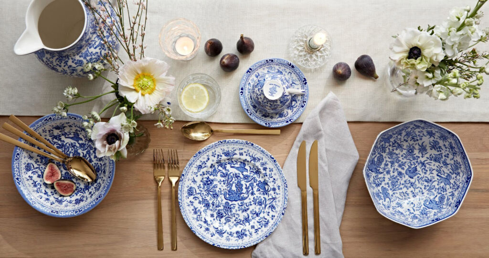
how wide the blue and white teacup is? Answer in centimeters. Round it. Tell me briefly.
Maybe 8cm.
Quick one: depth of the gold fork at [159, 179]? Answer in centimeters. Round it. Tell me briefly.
That's 75cm.
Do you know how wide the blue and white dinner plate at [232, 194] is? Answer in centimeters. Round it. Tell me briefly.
About 23cm across.
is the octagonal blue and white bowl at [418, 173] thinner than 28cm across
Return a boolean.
True
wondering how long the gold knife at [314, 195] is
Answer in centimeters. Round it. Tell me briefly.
Somewhere around 23cm.
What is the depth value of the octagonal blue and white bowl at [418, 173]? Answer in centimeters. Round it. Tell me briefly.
Roughly 79cm.
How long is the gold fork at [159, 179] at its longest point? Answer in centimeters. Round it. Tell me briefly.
Roughly 20cm at its longest.
